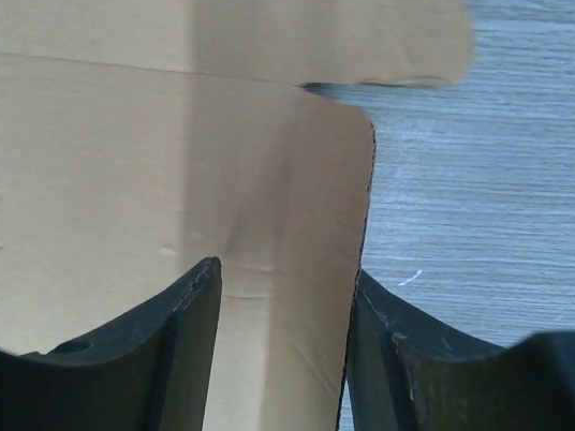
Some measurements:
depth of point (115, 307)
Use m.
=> approx. 0.210 m
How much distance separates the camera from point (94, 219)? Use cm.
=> approx. 19.3 cm
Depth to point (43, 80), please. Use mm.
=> approx. 162 mm
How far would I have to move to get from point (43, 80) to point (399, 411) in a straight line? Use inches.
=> approx. 6.7 in
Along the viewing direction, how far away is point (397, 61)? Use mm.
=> approx. 154 mm
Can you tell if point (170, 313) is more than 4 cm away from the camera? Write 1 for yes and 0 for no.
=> 1
